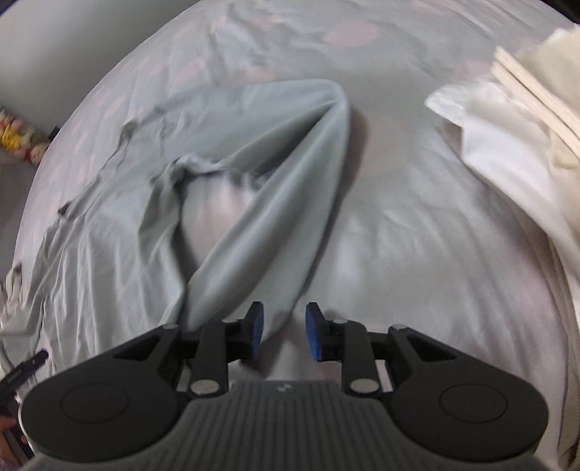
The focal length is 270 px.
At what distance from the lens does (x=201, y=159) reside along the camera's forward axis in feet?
0.804

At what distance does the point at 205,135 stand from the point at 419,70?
24.2cm

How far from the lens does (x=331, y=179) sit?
19.2cm

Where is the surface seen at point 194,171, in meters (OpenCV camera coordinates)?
(-0.094, -0.073, 0.258)

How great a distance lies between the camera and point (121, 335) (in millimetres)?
252

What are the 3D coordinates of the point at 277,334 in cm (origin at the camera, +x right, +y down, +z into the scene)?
(-0.6, 5.7, 16.3)

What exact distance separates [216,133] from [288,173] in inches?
5.12

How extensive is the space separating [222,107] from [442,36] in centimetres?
28.3

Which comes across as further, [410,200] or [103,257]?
[103,257]

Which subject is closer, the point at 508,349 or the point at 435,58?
the point at 508,349

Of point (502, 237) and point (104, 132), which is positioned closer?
point (502, 237)

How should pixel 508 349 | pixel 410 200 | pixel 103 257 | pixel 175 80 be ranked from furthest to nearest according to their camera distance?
pixel 175 80, pixel 103 257, pixel 410 200, pixel 508 349

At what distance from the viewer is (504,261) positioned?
0.134m

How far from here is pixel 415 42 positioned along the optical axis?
21.7cm

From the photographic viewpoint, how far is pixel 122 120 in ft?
1.374

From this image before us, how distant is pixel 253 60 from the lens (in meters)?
0.303

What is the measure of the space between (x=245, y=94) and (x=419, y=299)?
0.279 m

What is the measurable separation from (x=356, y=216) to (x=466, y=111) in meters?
0.109

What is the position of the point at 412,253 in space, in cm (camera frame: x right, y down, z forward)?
(8.2, 0.6, 16.5)

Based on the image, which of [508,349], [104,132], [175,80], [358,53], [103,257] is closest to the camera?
[508,349]

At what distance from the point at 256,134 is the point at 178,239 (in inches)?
5.03

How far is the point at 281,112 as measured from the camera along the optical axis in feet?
0.799

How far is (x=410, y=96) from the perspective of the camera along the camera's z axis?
19.9cm
